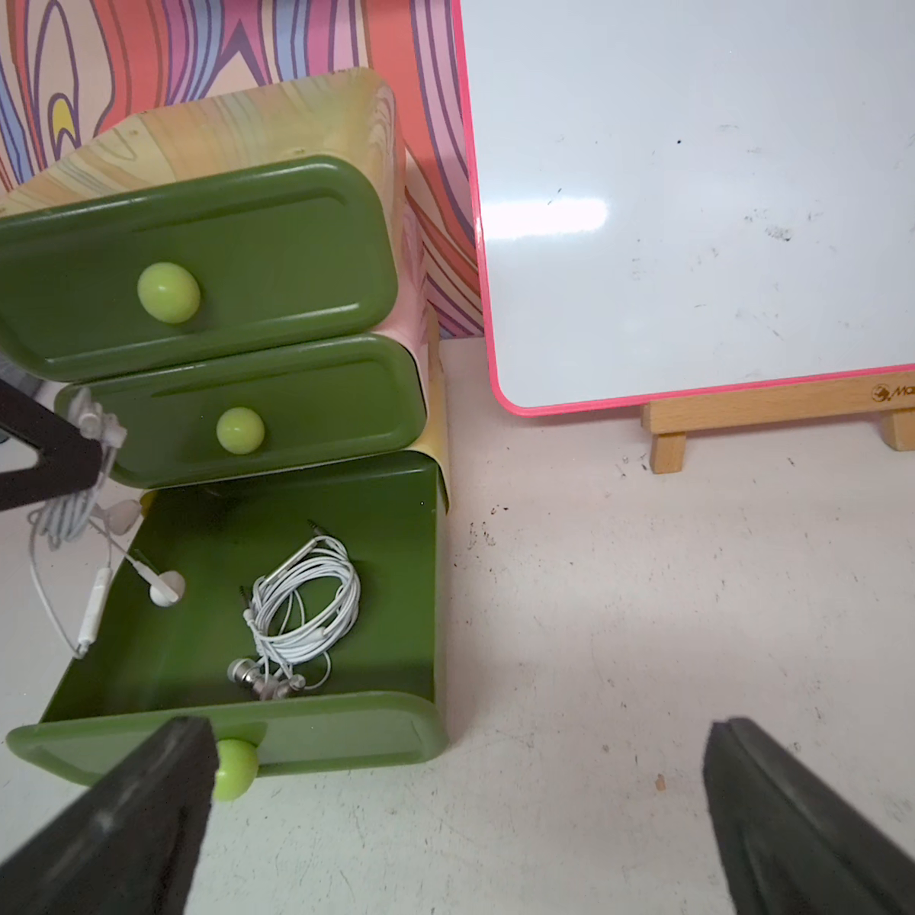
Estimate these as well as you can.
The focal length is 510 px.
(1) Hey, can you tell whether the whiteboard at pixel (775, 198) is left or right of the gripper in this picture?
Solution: Right.
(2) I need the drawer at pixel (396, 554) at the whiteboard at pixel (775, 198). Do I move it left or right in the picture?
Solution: Right.
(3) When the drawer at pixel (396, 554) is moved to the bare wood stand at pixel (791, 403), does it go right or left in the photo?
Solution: Right.
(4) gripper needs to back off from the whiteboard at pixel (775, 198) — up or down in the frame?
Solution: Down.
